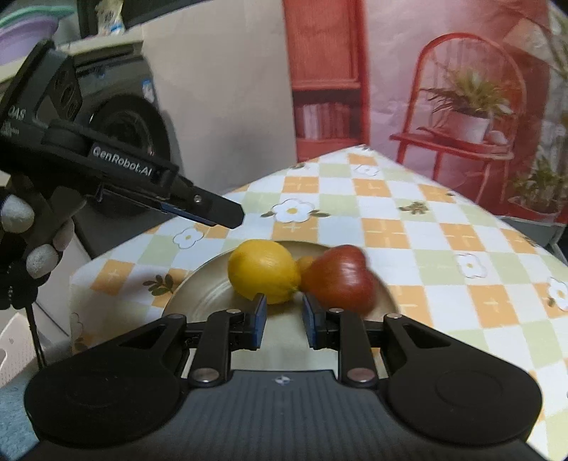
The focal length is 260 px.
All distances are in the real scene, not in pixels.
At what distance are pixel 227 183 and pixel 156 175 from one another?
115.8 centimetres

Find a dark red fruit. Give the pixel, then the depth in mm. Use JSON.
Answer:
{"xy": [341, 278], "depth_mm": 180}

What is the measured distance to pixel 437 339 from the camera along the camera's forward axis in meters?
0.068

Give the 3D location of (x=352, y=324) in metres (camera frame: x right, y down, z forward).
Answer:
(0.024, 0.032, 0.086)

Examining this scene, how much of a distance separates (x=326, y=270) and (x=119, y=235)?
924 millimetres

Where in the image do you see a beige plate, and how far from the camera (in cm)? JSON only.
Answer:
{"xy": [199, 294], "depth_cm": 23.0}

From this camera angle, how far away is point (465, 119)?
57.5cm

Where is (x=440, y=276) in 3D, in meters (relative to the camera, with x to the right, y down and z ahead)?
(0.166, 0.045, 0.240)

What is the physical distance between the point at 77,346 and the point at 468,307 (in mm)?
400

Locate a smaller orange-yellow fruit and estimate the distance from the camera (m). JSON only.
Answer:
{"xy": [304, 264], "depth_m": 0.223}

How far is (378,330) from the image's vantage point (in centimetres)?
8.8

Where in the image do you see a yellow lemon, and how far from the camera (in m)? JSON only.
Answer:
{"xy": [263, 271], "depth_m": 0.202}

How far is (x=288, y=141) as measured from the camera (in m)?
1.036

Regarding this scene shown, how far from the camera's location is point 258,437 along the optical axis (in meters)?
0.037

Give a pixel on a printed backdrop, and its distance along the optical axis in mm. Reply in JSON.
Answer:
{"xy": [444, 71], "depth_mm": 510}

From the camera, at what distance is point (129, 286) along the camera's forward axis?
0.865ft

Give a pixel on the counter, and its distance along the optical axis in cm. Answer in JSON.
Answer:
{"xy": [408, 227], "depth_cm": 30.5}

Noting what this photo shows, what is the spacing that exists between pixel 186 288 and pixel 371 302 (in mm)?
157

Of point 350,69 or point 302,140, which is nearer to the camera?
point 350,69

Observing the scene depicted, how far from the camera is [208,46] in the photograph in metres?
0.832

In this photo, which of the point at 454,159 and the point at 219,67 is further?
the point at 219,67

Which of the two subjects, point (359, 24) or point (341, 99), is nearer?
point (359, 24)

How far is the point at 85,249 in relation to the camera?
0.753m
